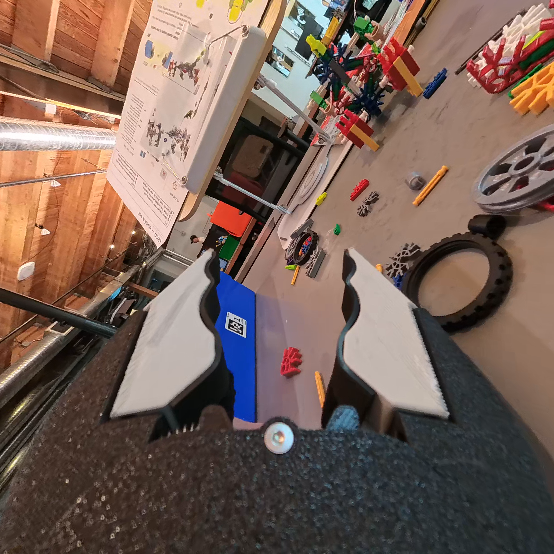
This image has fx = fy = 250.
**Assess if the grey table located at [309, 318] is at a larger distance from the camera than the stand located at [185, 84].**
no

